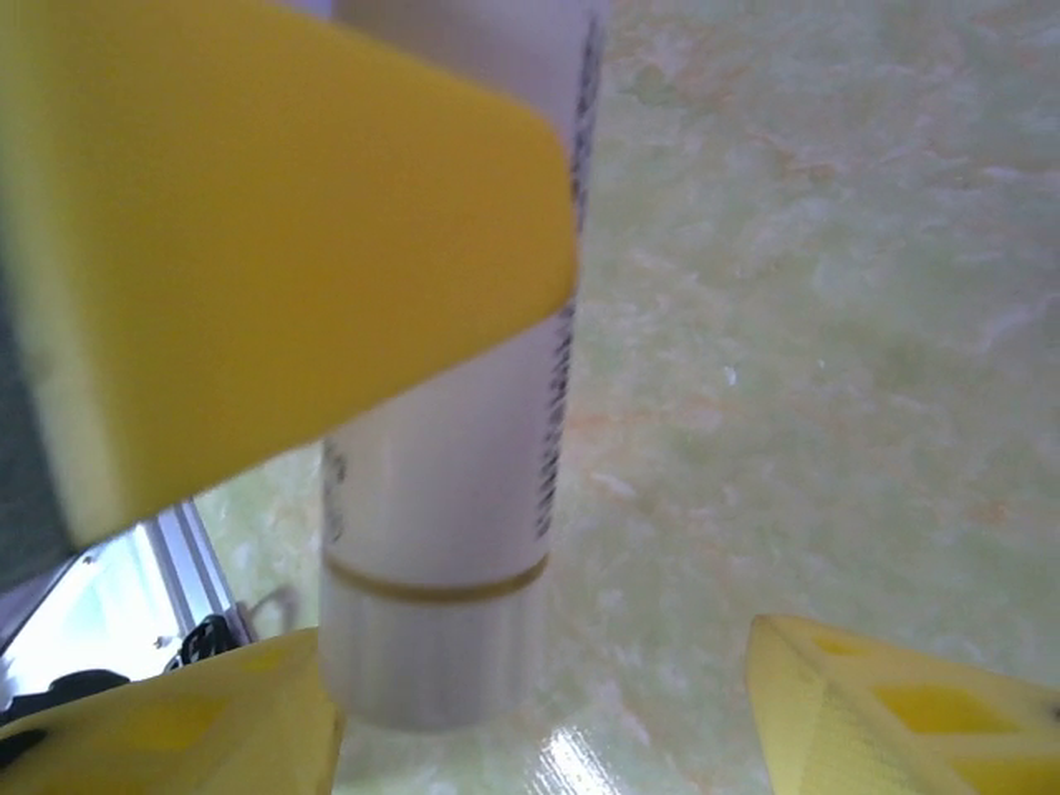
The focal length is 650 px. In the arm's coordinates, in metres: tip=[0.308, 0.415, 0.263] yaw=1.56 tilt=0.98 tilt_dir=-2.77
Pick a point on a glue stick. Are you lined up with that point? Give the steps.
Glue stick: pixel (448, 497)
Spot straight below the gripper: (546, 651)
Gap right in the picture ≈ 0.014 m, ignoring height (the point only appears left of the landing spot because of the viewpoint)
Gap up in the picture ≈ 0.009 m
Picture right, in the arm's axes = (cos(yaw), sin(yaw)) = (cos(1.56), sin(1.56)) = (0.011, 1.000)
Picture up, in the arm's axes = (-sin(yaw), cos(yaw)) = (-1.000, 0.011)
Move = gap right · picture right + gap up · picture up = 0.014 · (0.011, 1.000) + 0.009 · (-1.000, 0.011) = (-0.009, 0.014) m
Goal = tip + move = (0.308, 0.415) + (-0.009, 0.014) = (0.299, 0.429) m
Distance to move = √((-0.009)² + 0.014²) = 0.017 m
Lined up (within 0.02 m)? 0.017 < 0.02, so yes
